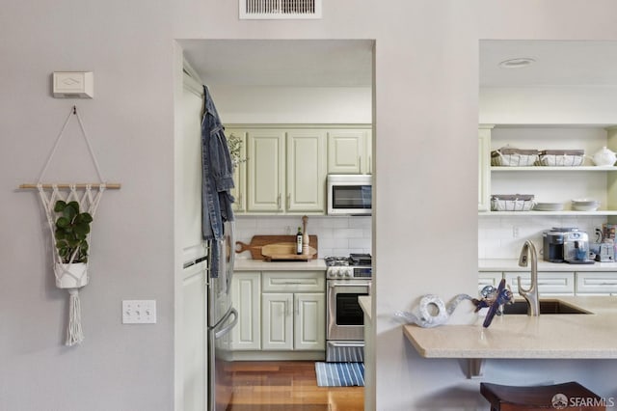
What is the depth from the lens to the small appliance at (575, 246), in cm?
395.8
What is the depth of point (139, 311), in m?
1.926
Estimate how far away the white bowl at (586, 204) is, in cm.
409.8
